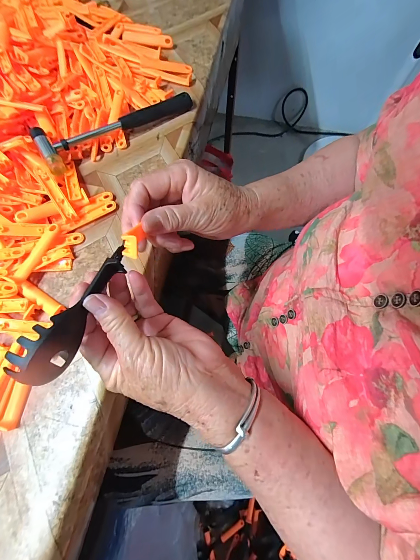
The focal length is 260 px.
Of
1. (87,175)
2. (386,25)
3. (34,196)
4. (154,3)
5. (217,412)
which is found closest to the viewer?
(217,412)

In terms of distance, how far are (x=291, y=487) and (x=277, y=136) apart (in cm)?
158.6

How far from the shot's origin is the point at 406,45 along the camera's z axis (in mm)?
1355

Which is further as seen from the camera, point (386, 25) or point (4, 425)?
point (386, 25)

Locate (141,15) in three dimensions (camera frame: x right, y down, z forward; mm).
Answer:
(-125, -480, 465)

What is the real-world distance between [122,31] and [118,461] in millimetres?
632

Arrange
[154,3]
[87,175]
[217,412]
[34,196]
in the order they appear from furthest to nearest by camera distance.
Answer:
1. [154,3]
2. [87,175]
3. [34,196]
4. [217,412]

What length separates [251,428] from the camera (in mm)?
187

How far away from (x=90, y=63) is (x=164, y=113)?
0.439ft

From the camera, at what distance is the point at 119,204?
309 mm

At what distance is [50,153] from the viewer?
0.984 ft

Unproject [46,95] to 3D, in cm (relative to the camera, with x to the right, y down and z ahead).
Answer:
(-21.0, -23.7, 32.9)

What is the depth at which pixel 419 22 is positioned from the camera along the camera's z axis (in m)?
1.288

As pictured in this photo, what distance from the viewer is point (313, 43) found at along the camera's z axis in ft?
3.948

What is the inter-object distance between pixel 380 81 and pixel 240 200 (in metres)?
1.872

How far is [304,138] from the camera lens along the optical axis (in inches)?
57.00

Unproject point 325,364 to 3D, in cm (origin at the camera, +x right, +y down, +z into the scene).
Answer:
(8.9, 6.5, 19.7)

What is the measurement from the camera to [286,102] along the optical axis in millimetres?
1327

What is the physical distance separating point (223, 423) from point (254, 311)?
0.647 ft

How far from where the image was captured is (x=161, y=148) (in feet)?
1.122

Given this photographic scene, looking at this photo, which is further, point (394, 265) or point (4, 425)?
point (4, 425)

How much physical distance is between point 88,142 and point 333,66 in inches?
62.70

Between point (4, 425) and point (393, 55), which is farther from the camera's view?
point (393, 55)
